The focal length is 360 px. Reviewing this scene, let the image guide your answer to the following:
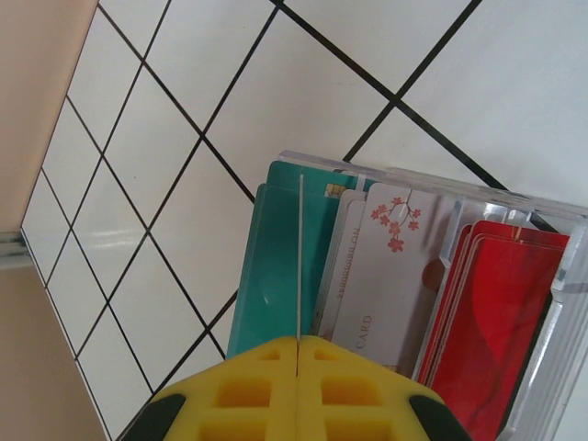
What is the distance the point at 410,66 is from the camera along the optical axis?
0.569ft

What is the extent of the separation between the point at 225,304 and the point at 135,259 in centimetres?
11.3

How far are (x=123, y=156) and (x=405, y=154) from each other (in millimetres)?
252

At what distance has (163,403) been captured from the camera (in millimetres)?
62

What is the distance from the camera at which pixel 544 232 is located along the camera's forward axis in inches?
4.49

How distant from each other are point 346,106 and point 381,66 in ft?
0.084

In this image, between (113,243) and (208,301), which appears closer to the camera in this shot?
(208,301)

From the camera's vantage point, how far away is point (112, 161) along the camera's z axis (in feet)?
1.088

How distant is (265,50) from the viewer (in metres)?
0.223

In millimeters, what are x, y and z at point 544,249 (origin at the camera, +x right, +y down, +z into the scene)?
(80, 8, 114)

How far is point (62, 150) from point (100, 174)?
87 millimetres

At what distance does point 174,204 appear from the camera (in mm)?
281

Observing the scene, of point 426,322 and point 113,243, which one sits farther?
point 113,243

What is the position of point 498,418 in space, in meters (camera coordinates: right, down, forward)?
(0.070, 0.067, 0.123)

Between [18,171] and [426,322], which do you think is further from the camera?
[18,171]

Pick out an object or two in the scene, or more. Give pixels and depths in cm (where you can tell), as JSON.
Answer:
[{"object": "held card", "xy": [299, 276], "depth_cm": 13.6}, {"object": "whitish blossom-print card", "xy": [386, 266], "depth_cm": 13.1}, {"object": "clear tray", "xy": [459, 186]}]

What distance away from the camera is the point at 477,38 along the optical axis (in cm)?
15.6

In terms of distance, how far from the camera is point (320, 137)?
0.668 ft
